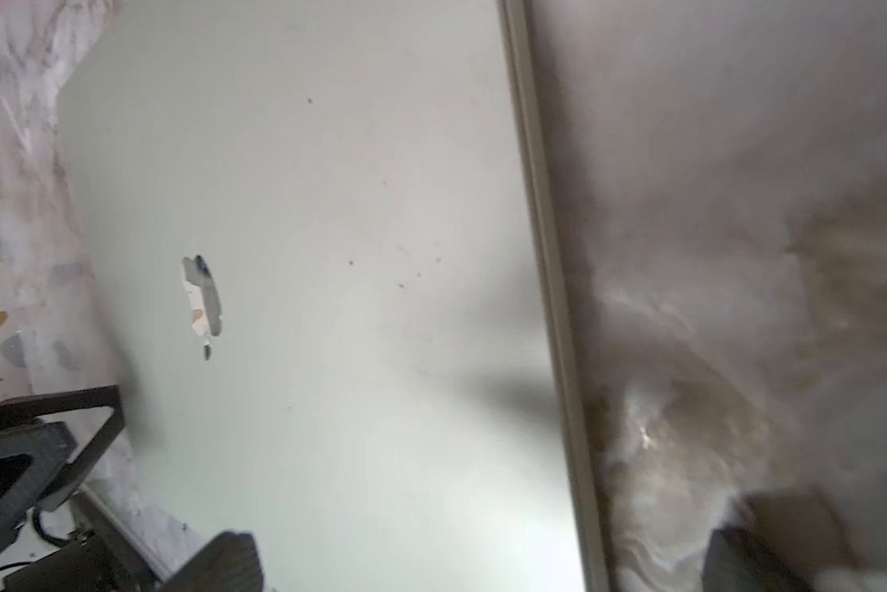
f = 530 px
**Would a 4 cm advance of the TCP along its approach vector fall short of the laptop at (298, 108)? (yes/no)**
Yes

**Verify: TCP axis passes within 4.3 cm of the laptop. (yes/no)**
No

